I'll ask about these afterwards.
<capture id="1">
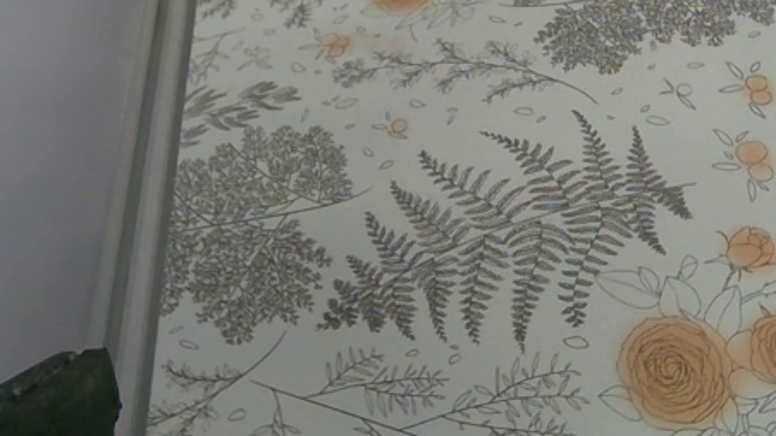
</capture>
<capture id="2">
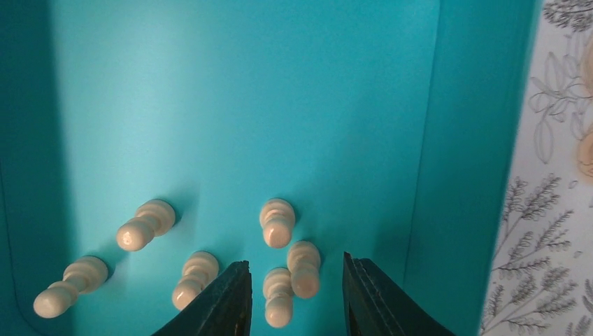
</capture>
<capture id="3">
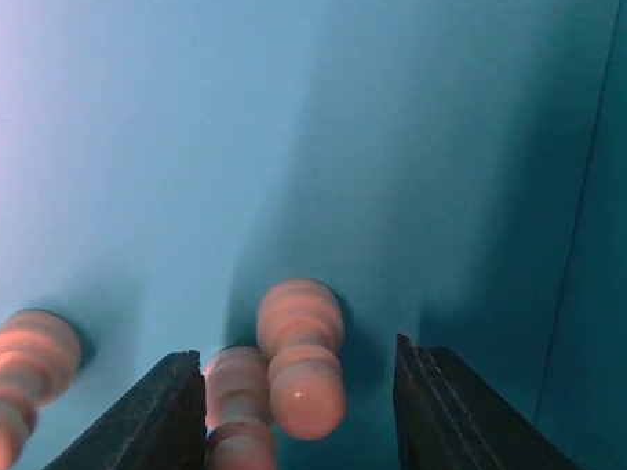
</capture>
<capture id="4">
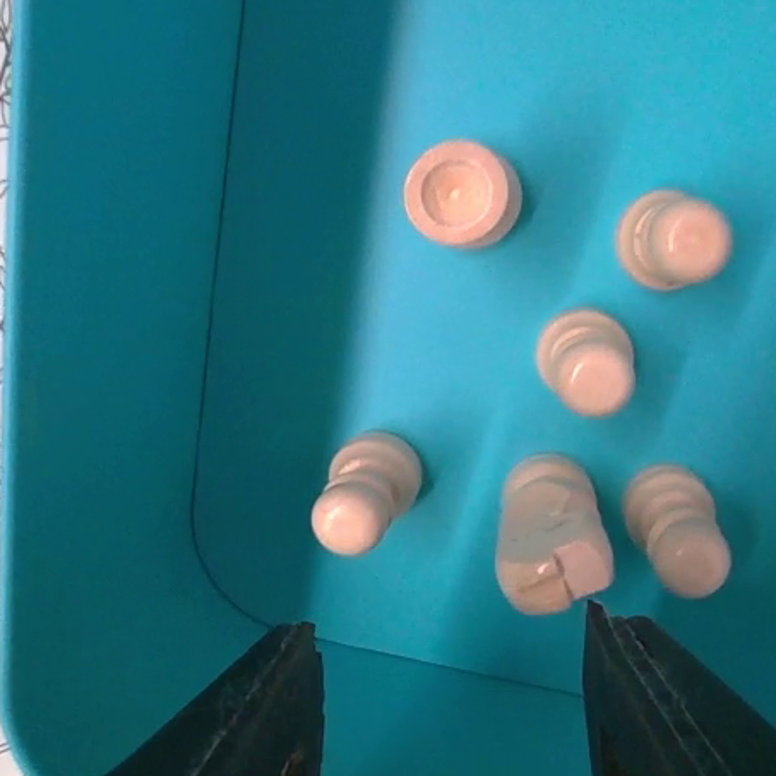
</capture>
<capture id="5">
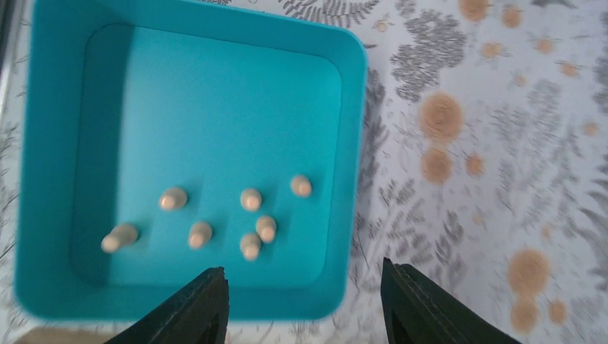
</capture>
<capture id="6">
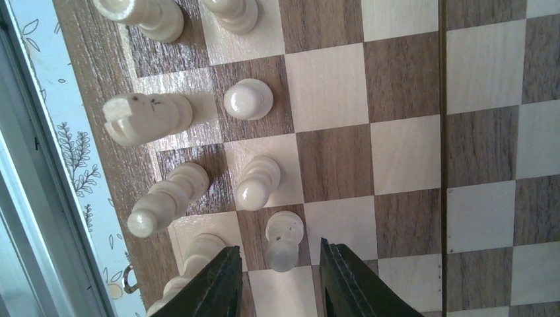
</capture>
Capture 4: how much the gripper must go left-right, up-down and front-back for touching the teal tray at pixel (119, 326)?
left 4.8 cm; up 3.8 cm; forward 2.1 cm

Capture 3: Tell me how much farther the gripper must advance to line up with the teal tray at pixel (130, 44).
2.1 cm

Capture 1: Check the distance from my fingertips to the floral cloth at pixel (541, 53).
27.7 cm

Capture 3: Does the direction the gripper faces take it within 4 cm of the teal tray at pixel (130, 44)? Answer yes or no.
no

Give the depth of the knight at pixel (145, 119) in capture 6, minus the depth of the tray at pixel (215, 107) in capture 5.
-14.1 cm

